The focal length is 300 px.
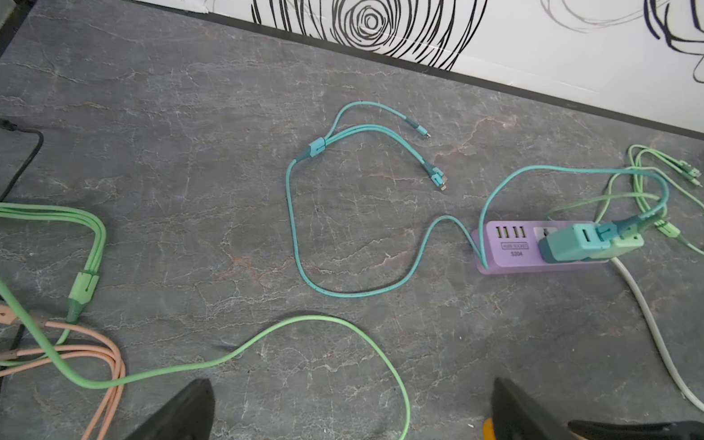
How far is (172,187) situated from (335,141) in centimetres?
17.9

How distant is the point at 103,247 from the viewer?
255mm

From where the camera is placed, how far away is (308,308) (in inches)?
11.20

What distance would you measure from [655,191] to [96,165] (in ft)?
2.401

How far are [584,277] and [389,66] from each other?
36.3cm

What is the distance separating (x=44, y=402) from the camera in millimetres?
220

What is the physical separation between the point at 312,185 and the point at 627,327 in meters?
0.406

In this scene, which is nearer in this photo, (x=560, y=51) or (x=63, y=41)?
(x=63, y=41)

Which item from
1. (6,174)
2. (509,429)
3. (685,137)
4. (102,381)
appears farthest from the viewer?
(685,137)

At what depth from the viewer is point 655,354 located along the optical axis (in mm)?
352

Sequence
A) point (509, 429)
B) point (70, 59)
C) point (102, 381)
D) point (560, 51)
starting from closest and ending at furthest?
point (509, 429)
point (102, 381)
point (70, 59)
point (560, 51)

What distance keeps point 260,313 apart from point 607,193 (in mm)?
495

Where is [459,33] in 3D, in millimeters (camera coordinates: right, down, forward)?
(157, -255, 439)

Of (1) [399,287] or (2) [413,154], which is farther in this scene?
(2) [413,154]

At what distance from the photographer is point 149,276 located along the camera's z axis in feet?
0.868

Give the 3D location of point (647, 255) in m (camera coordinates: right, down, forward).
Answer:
(0.404, 0.044, 0.407)

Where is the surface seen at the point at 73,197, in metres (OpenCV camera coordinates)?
(-0.254, -0.019, 0.274)

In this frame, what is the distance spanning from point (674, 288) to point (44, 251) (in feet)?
2.315

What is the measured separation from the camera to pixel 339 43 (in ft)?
1.483

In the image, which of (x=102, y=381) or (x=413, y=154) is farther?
(x=413, y=154)

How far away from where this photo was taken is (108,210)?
277mm

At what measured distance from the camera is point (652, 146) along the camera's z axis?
1.630 feet

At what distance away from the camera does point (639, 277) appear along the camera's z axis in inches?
15.34
